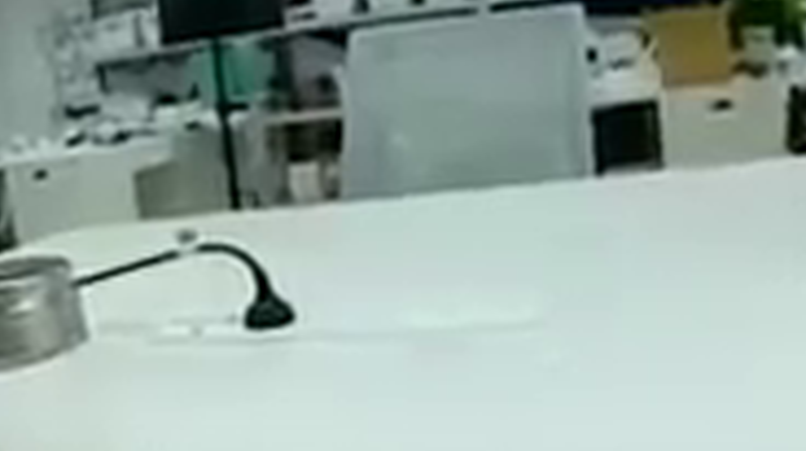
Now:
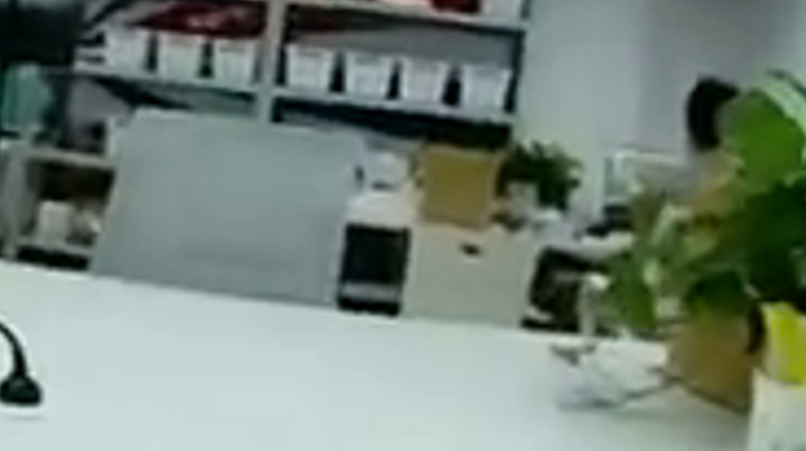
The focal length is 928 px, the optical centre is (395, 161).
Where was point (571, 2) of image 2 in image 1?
out of view
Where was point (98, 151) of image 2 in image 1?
[331, 102]
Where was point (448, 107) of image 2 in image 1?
out of view
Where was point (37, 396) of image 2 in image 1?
[287, 316]
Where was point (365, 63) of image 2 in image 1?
out of view
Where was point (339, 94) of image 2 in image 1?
out of view
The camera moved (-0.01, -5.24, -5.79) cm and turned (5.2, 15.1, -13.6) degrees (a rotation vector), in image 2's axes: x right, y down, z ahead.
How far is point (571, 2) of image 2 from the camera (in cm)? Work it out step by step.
Match in image 1: out of view, so can't triangulate
Estimated depth ≈ 537.2 cm
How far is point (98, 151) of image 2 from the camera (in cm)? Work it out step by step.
Match in image 1: (331, 102)
Lens distortion: too large to triangulate
Estimated depth ≈ 539.2 cm
